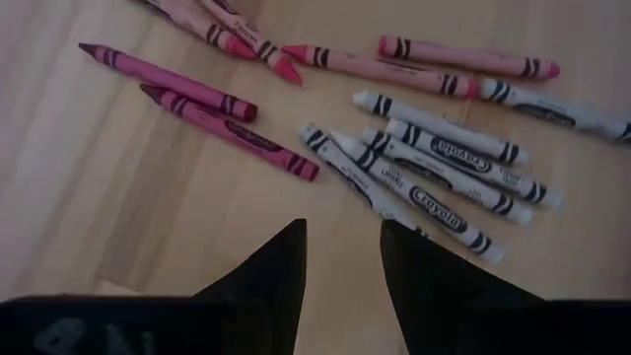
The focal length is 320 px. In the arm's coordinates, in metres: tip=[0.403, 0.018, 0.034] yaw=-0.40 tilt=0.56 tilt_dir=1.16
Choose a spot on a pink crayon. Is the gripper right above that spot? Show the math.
Pink crayon: at (476, 59)
Where the gripper would land: (340, 239)
Gap right in the image: about 0.066 m
Gap up in the image: about 0.083 m
Image right, in the arm's axes = (cos(yaw), sin(yaw)) = (cos(-0.40), sin(-0.40)) = (0.921, -0.389)
Image up, in the arm's axes = (-sin(yaw), cos(yaw)) = (0.389, 0.921)
Move = gap right * image right + gap up * image up = 0.066 * (0.921, -0.389) + 0.083 * (0.389, 0.921) = (0.093, 0.051) m
Goal = tip + move = (0.403, 0.018) + (0.093, 0.051) = (0.496, 0.069) m
Length of the move = sqrt(0.093^2 + 0.051^2) = 0.106 m
Lined up (within 0.02 m)? 0.106 >= 0.02, so no
